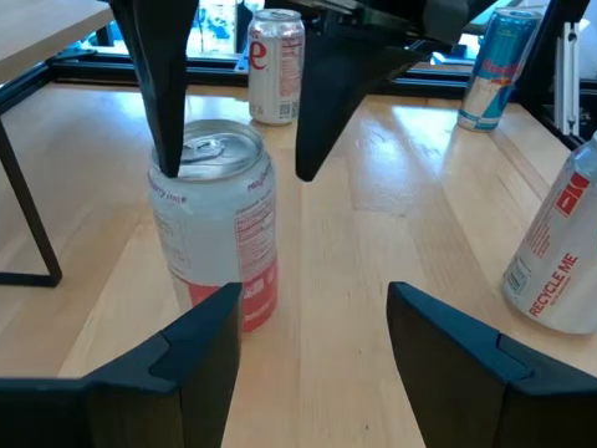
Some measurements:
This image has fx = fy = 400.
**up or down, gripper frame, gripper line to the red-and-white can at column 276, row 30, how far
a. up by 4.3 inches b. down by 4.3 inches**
a

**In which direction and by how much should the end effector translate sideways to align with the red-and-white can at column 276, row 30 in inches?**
left by 0.4 inches

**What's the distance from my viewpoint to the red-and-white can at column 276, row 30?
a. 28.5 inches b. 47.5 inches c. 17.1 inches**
c

